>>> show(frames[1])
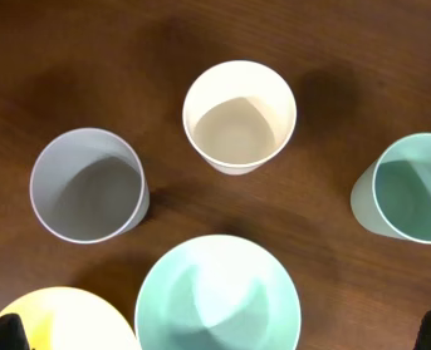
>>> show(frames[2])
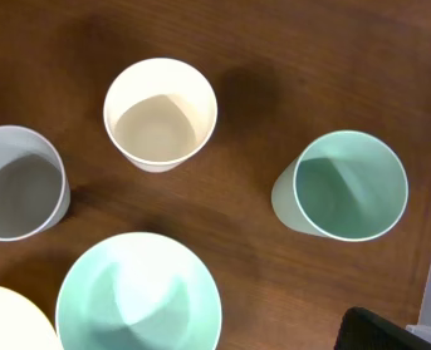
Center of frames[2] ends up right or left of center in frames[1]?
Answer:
right
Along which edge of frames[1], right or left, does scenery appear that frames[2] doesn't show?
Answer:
left
